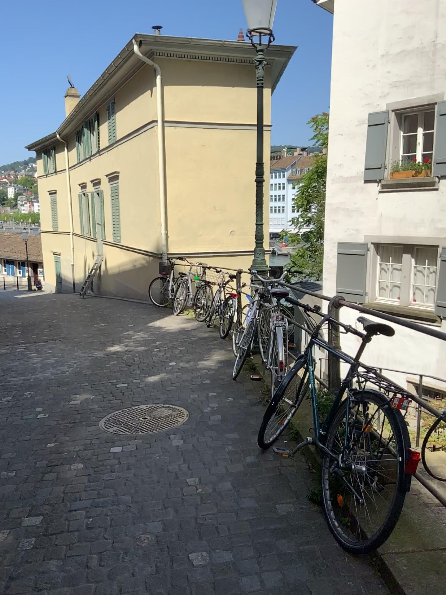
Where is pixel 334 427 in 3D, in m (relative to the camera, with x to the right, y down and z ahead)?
(0.57, 0.68, 2.57)

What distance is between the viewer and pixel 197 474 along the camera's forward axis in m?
2.97

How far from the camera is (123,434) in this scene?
144 inches

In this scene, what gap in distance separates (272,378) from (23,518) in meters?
2.34

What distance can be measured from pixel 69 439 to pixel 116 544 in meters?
1.45

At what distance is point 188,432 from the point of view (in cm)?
365

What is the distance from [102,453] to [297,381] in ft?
4.64

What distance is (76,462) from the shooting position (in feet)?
10.6

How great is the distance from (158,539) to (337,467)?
0.94m

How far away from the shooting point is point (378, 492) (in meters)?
2.54

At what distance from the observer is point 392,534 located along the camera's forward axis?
2.22 metres

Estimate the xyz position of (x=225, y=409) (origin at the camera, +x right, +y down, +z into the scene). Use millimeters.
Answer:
(12, 948, 4156)

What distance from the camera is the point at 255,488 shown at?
278 centimetres

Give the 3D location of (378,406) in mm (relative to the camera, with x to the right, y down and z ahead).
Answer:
(707, 507, 2270)

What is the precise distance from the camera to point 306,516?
2.48 metres

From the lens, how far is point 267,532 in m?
2.36
